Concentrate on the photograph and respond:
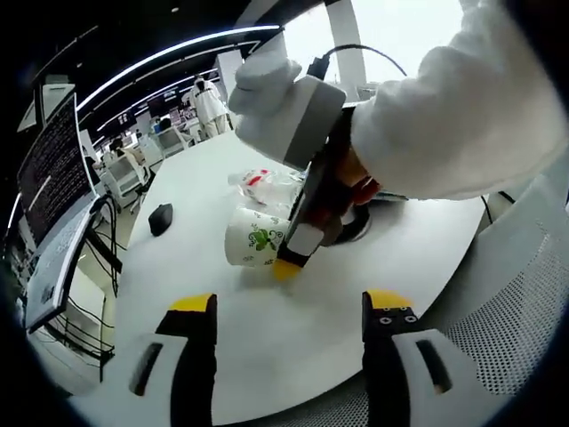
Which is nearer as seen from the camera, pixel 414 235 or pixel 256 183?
pixel 414 235

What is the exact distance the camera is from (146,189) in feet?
6.96

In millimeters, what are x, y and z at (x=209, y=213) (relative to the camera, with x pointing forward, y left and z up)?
(361, 164, -3)

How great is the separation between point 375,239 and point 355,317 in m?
0.11

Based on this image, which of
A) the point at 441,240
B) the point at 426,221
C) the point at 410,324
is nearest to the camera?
the point at 410,324

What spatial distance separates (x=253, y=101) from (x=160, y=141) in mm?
2826

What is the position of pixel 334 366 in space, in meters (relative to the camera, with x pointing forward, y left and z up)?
(0.126, -0.043, -0.145)

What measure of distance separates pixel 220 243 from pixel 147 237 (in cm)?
21.9

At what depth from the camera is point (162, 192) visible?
20.29 inches

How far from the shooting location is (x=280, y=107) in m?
0.10

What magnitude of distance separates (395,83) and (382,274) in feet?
0.64

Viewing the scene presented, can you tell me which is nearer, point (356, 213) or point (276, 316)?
point (276, 316)

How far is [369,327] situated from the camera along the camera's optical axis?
70 millimetres

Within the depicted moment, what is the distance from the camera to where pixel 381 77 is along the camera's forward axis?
6.772 feet

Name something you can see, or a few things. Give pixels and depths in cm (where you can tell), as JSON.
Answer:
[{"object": "black cable coil", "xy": [356, 224]}, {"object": "white sleeve", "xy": [444, 116]}, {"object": "plastic bottle", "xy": [258, 181], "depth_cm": 31.5}]

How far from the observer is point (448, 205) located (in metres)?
0.25

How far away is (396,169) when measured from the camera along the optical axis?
0.293 ft

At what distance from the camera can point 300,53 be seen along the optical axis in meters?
3.08
